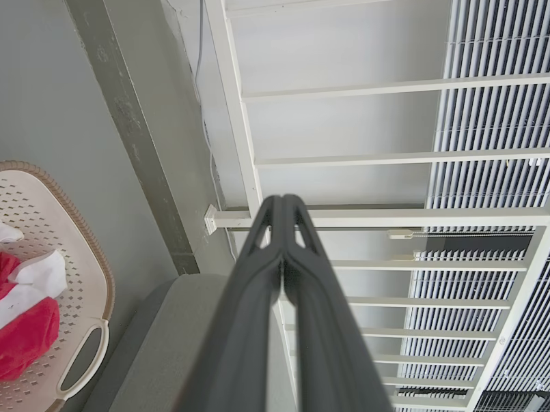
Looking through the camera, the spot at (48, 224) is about 17 inches away.
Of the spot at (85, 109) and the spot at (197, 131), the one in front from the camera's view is the spot at (85, 109).
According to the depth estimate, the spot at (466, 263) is 41 inches from the camera.
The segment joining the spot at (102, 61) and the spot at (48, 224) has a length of 15 inches.
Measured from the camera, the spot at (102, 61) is 25 inches away.
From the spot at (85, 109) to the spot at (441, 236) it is 40 inches.
